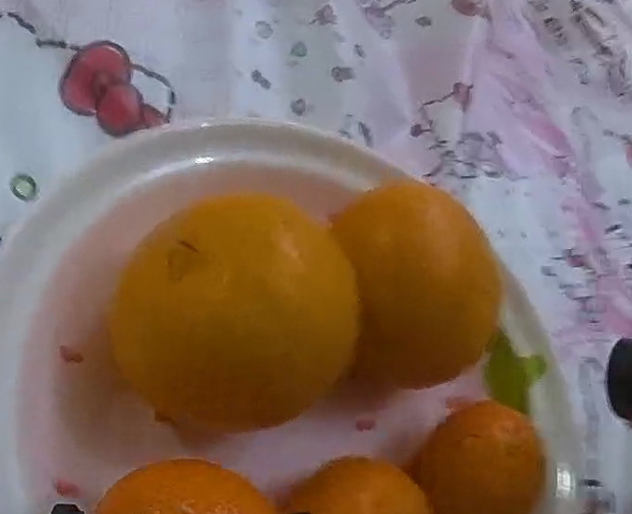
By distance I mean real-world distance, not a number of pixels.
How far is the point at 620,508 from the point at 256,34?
249mm

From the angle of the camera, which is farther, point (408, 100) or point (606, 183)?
point (606, 183)

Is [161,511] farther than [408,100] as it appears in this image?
No

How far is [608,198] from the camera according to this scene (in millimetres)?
289

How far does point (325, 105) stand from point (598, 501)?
0.628ft

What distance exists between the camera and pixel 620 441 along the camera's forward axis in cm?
21.7

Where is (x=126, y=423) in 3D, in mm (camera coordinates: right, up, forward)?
(-50, -44, 142)

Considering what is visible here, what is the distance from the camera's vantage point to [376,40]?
0.910 feet

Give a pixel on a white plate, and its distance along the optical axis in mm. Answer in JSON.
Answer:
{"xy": [28, 304], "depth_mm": 130}

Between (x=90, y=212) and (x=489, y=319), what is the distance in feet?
0.40

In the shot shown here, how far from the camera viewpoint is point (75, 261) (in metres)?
0.14

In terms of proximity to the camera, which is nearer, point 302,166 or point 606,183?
point 302,166

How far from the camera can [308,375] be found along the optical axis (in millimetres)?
133

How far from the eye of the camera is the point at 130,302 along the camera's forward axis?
0.13 m

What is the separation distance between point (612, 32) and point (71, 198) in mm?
486

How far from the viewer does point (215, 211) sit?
13.5 cm

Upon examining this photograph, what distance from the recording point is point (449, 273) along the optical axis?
0.16 meters

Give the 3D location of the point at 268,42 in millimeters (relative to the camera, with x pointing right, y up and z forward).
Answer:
(-16, 93, 239)
